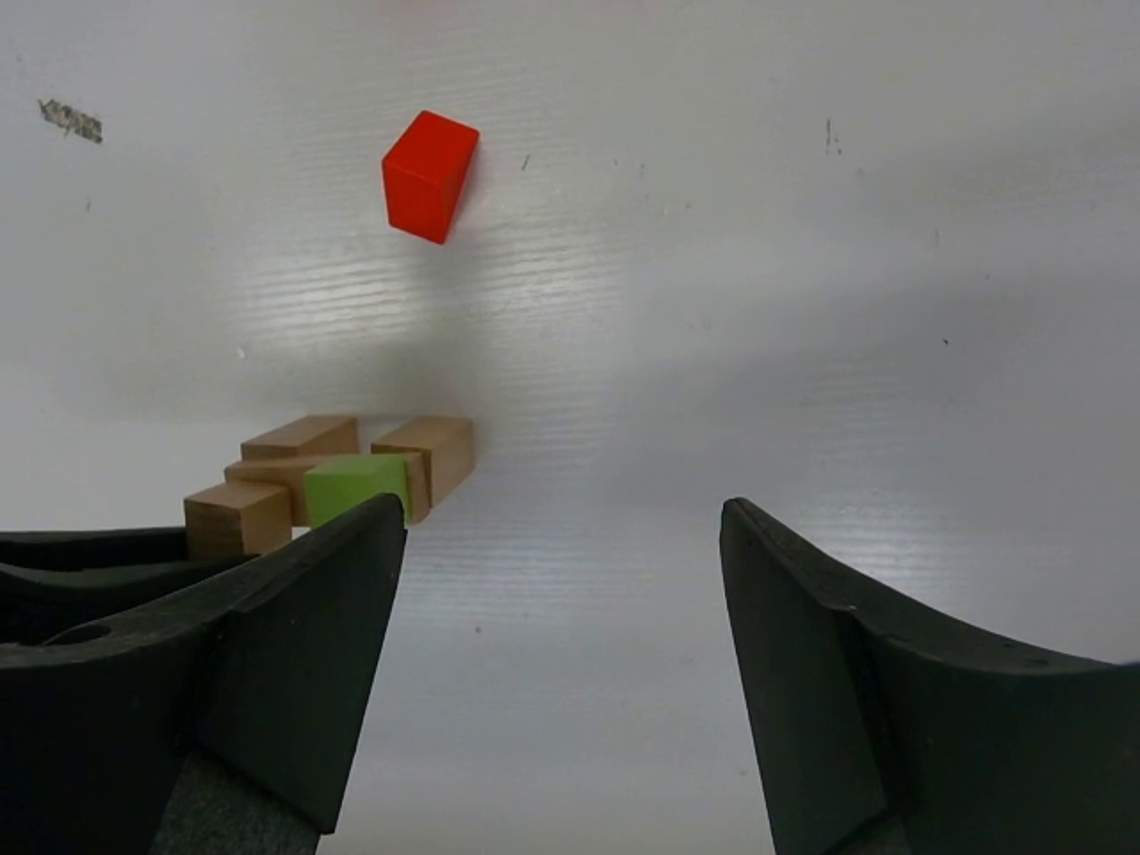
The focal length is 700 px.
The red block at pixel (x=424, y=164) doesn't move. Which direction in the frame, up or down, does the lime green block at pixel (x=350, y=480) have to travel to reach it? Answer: Up
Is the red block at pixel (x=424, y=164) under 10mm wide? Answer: No
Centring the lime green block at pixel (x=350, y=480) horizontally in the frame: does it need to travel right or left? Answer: Right
